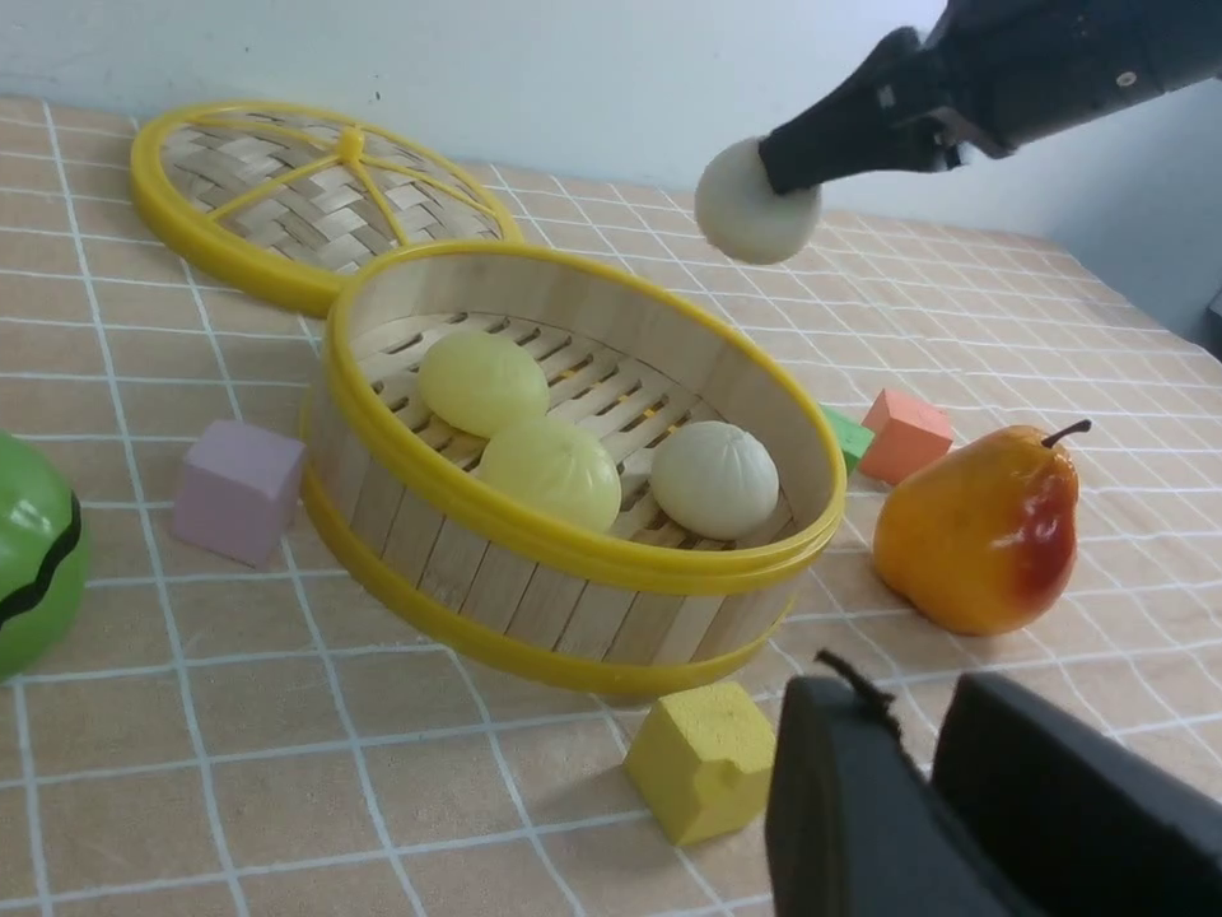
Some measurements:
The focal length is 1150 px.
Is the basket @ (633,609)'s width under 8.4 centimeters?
No
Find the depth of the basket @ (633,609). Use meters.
0.390 meters from the camera.
